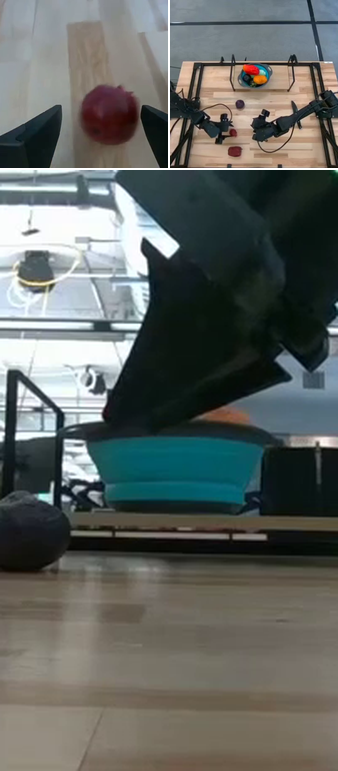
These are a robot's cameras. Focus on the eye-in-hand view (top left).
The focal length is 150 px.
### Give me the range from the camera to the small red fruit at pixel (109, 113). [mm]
99 mm

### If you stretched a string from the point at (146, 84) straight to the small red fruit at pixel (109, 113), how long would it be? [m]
0.080 m

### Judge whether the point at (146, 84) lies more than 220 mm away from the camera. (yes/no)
no

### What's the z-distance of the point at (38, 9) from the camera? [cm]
21.6 cm

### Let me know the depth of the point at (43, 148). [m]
0.074 m

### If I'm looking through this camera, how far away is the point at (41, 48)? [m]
0.183 m

